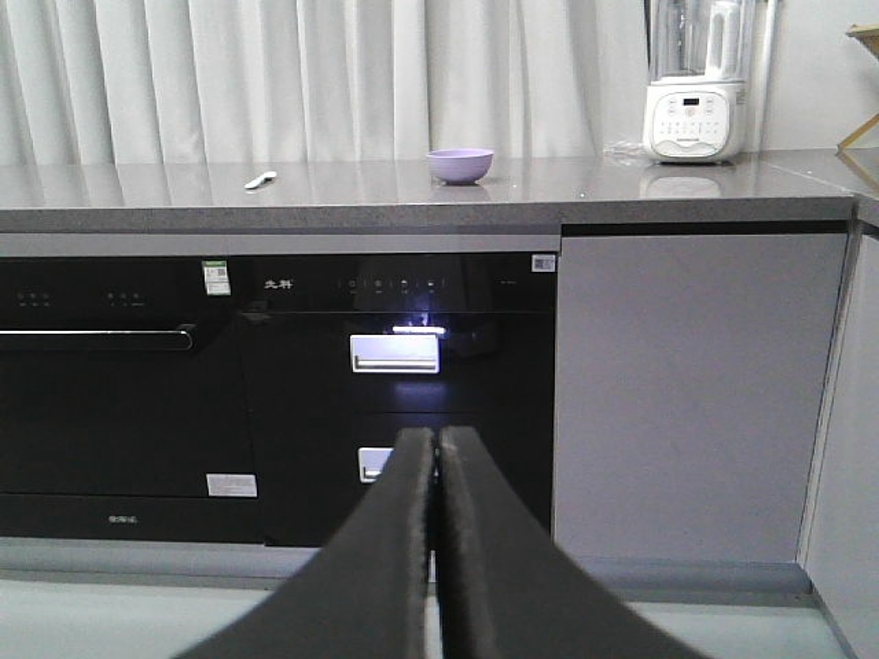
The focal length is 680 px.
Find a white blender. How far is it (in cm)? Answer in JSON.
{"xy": [695, 84], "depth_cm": 137.3}
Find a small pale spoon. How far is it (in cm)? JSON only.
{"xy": [260, 177], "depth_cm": 141.7}
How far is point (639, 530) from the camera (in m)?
1.284
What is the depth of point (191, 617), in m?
1.390
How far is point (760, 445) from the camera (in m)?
1.201
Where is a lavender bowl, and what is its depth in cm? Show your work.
Pixel: (462, 164)
Opposite edges: (429, 166), (491, 166)
Size in pixels = 491 - 429 = 62 px
True size: about 11.8 cm
Distance = focal length * true size / size in pixels = 680 * 11.8 / 62 = 129.4 cm
